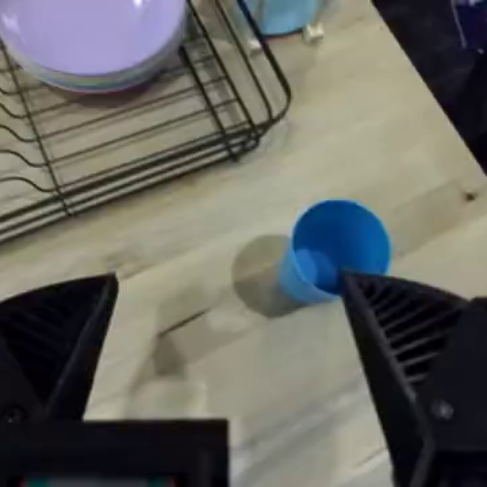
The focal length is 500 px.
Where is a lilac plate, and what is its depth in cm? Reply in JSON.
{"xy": [87, 38], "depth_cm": 44.7}
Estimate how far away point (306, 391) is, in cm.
43.2
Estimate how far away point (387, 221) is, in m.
0.483
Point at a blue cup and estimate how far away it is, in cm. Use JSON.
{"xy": [340, 241], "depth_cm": 42.0}
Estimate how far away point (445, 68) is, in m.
1.417
